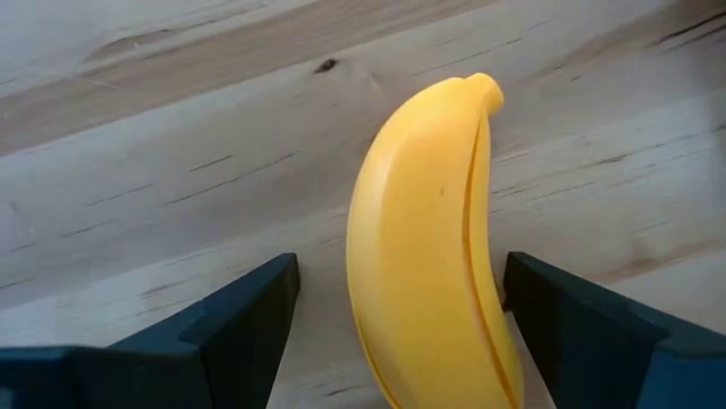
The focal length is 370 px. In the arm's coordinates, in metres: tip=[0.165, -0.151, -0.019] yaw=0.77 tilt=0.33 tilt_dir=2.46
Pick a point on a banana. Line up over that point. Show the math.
Banana: at (437, 342)
Where the gripper would land: (402, 269)
Gap right in the picture ≈ 0.007 m
Gap up in the picture ≈ -0.013 m
Picture right, in the arm's axes = (cos(yaw), sin(yaw)) = (cos(0.77), sin(0.77)) = (0.718, 0.696)
Picture up, in the arm's axes = (-sin(yaw), cos(yaw)) = (-0.696, 0.718)
Move = gap right × picture right + gap up × picture up = 0.007 × (0.718, 0.696) + (-0.013) × (-0.696, 0.718) = (0.014, -0.004) m
New position = tip + move = (0.165, -0.151) + (0.014, -0.004) = (0.179, -0.155) m
Distance to move = √(0.014² + (-0.004)²) = 0.015 m
Lined up before the move (within 0.02 m)? 0.015 < 0.02, so yes
